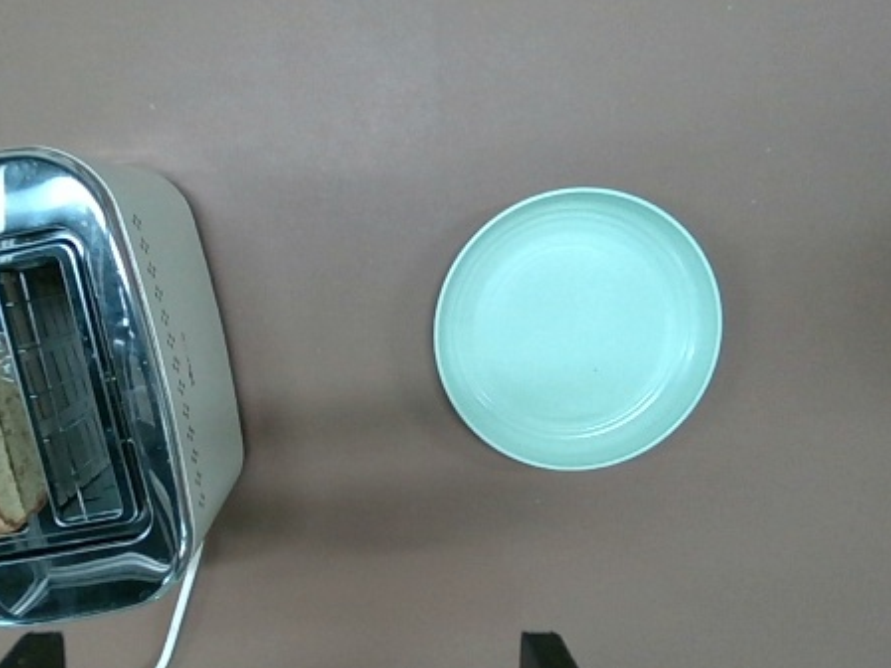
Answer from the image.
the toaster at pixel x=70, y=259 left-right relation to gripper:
left
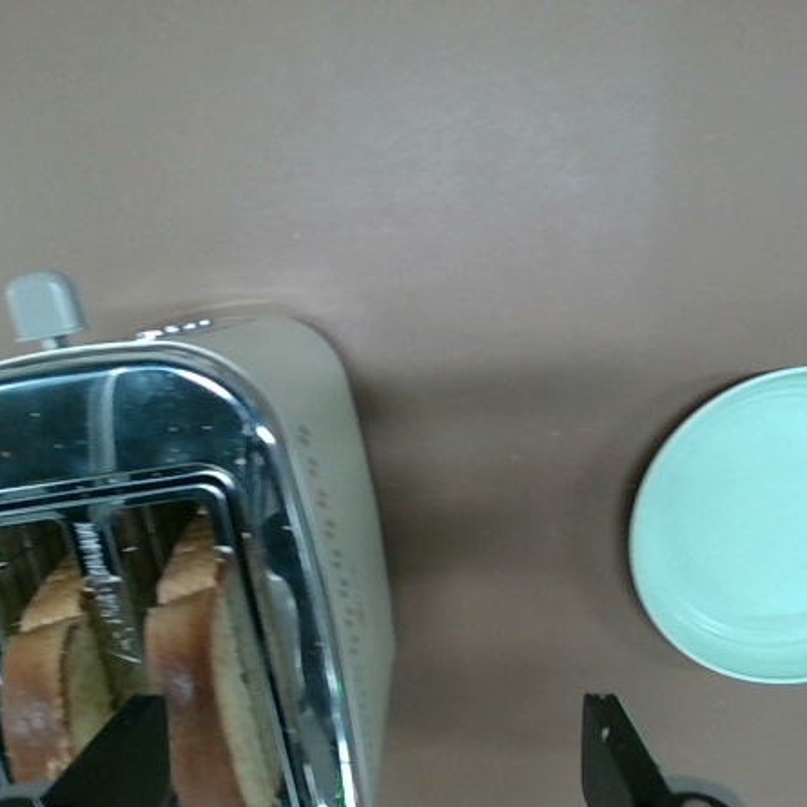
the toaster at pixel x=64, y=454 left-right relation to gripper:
left
